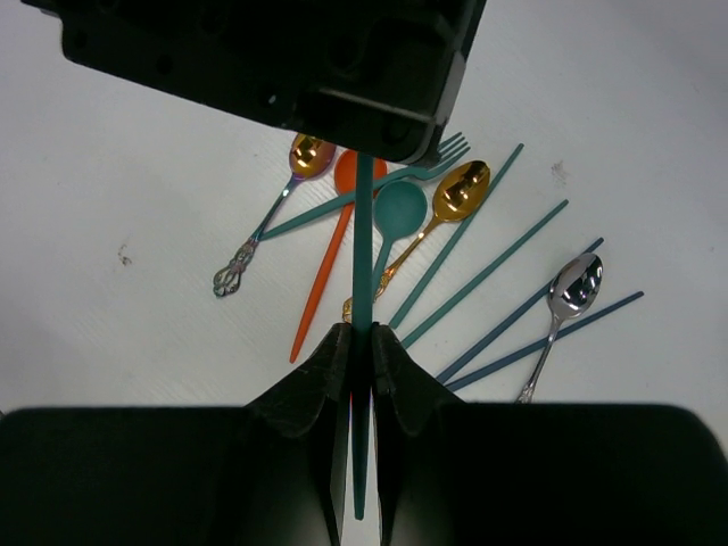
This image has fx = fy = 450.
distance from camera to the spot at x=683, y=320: 354 mm
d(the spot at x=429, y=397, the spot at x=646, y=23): 462 mm
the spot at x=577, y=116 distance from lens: 377 mm
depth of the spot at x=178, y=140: 359 mm
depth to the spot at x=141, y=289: 340 mm
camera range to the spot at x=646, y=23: 393 mm
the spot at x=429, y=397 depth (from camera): 83 mm
